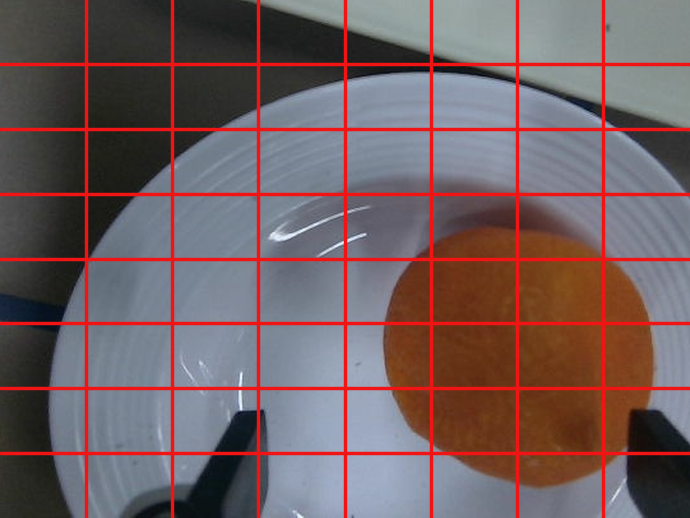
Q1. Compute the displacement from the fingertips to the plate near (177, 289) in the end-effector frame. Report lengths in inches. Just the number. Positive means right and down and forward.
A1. [-3.0, -1.3, 0.6]

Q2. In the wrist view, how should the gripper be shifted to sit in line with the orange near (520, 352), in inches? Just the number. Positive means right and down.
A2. [0.8, -0.9]

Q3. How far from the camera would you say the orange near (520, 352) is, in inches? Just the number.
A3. 6.1

